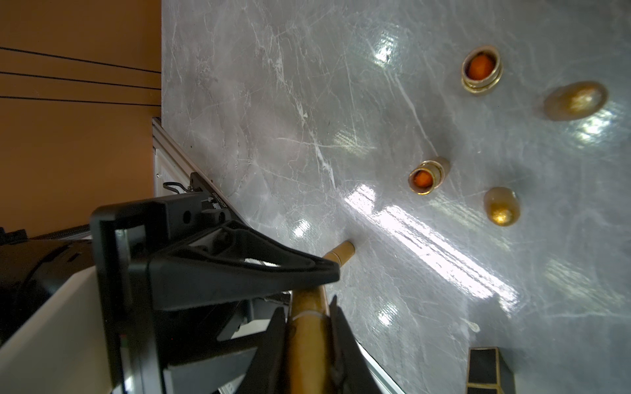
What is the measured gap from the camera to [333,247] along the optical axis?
0.272m

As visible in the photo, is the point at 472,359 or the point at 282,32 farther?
the point at 282,32

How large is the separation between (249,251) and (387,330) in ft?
0.655

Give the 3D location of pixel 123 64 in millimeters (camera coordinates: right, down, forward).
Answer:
(-380, -245, 453)

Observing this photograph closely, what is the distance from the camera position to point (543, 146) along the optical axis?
144 millimetres

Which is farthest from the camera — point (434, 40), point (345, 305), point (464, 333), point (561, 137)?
point (345, 305)

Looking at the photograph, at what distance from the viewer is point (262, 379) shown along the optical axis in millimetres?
61

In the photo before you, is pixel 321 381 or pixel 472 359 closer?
pixel 321 381

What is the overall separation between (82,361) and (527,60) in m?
0.270

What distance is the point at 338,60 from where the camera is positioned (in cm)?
21.8

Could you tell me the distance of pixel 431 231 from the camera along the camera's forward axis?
197 mm

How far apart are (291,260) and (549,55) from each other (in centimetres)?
19.4

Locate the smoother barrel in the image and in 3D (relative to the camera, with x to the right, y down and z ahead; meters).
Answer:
(308,343), at (0.000, 0.046, 0.072)

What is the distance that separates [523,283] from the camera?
0.165m

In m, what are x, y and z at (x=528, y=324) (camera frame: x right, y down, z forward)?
(0.167, 0.094, 0.168)

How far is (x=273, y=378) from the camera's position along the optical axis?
0.202 ft

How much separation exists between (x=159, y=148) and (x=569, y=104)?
0.676 m

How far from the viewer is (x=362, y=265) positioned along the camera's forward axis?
0.819 ft
